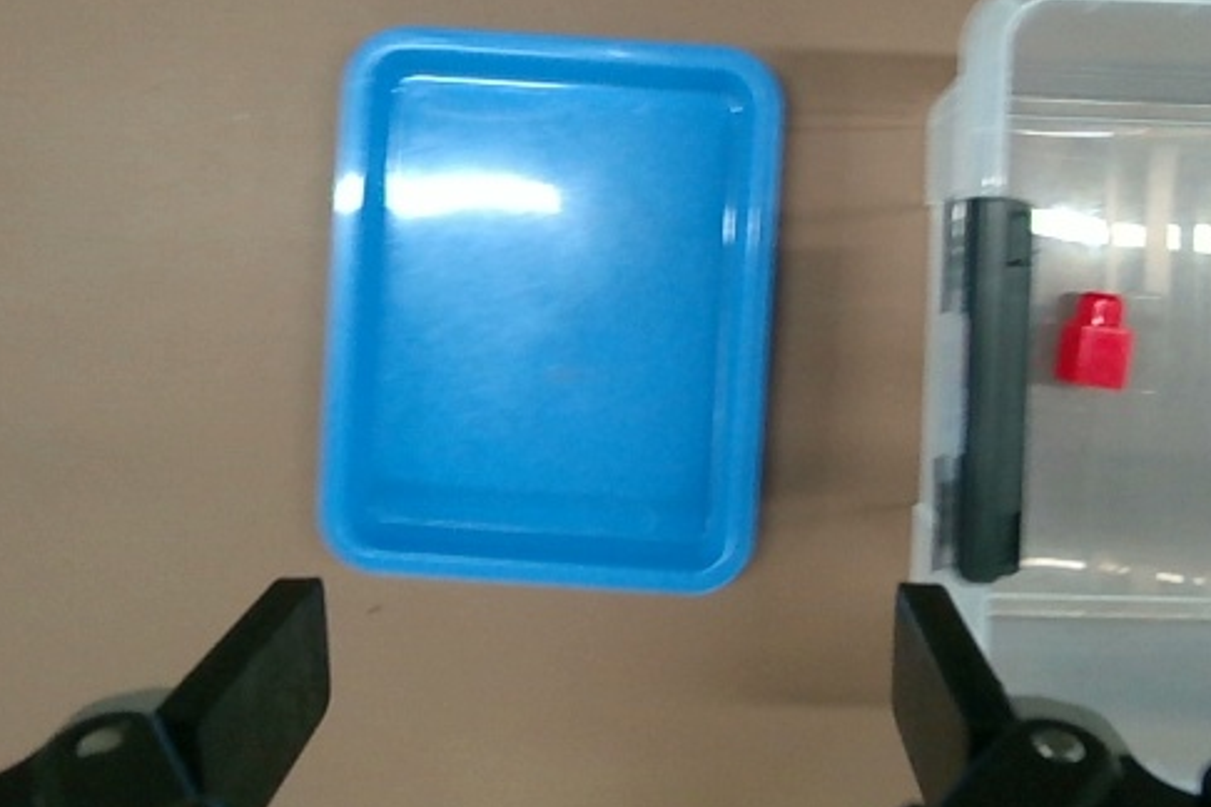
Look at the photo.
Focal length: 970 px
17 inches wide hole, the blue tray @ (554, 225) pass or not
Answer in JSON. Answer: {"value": true}
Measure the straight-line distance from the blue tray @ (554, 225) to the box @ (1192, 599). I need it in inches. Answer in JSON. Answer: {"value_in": 18.6}
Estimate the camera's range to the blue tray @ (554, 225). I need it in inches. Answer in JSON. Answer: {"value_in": 23.9}
